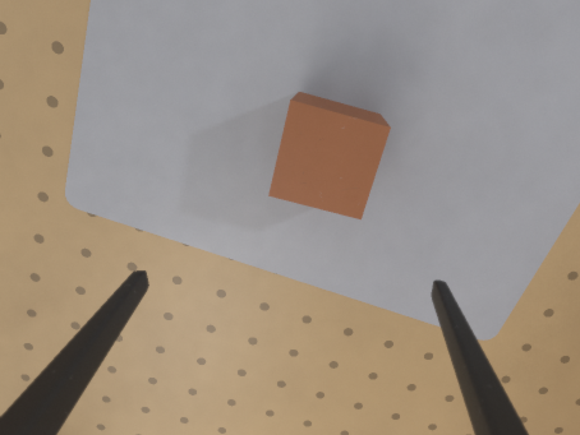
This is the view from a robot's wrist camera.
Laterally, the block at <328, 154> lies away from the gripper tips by 1.0 centimetres right.
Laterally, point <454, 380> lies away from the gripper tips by 11.0 centimetres right.
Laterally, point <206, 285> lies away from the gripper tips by 8.0 centimetres left.
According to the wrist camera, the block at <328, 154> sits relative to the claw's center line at 0.2 centimetres up.
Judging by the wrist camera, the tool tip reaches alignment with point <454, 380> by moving down.
